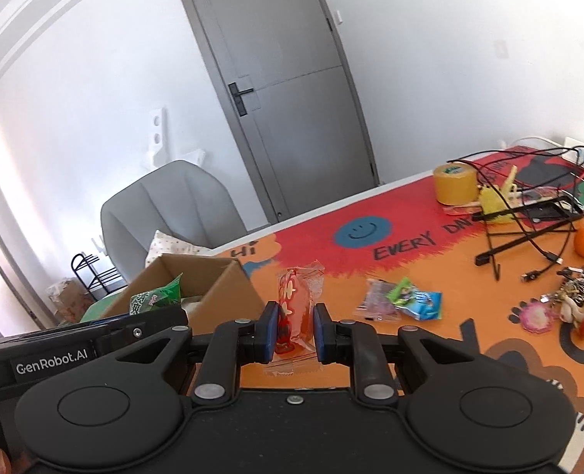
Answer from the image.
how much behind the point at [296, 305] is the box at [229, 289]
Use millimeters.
161mm.
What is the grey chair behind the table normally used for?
It is normally used for sitting on.
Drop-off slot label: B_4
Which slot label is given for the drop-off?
The drop-off slot label is B_4.
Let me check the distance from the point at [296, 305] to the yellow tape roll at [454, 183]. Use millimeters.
401mm.
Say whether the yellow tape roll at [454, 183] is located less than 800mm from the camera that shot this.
Yes.
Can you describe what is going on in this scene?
A black two-fingered gripper is holding a small shiny wrapped item above a colourful table. An open cardboard container, some small packets, a roll of tape and tangled black cables are on the table. Behind it are a grey chair, a white wall and a closed grey door.
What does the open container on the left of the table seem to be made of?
It seems to be made of brown cardboard.
